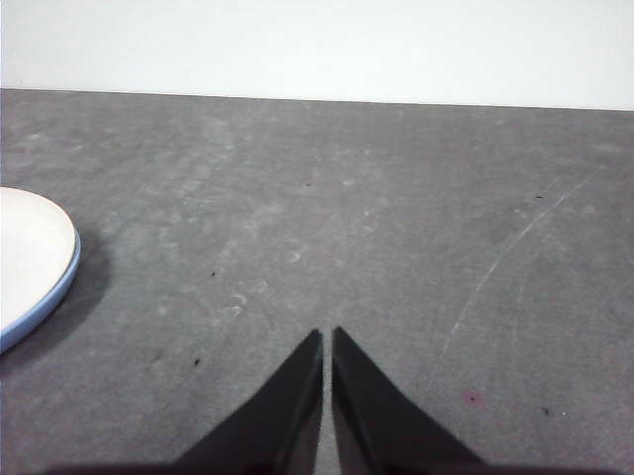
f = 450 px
<question>How do pixel (243, 268) and pixel (333, 218) compare, which is closer to the camera? Reply in plain English.</question>
<answer>Pixel (243, 268), I think.</answer>
<question>Which one is closer up, pixel (224, 61) or pixel (395, 382)? Reply in plain English.</question>
<answer>Pixel (395, 382) is in front.</answer>
<question>Pixel (105, 100) closer than 100 centimetres to the lens?</question>
<answer>yes</answer>
<question>Compare the depth of pixel (315, 99) and pixel (344, 373). Which is farther? Reply in plain English.</question>
<answer>Pixel (315, 99) is farther.</answer>
<question>How much distance lies between pixel (315, 99) and pixel (243, 268), point to point? Report lengths in centimetres. Reply in plain English.</question>
<answer>About 43.3 centimetres apart.</answer>
<question>What is the direct line distance between pixel (105, 100) and pixel (333, 218)? Report lengths in centimetres. Reply in plain English.</question>
<answer>About 49.9 centimetres, straight-line.</answer>
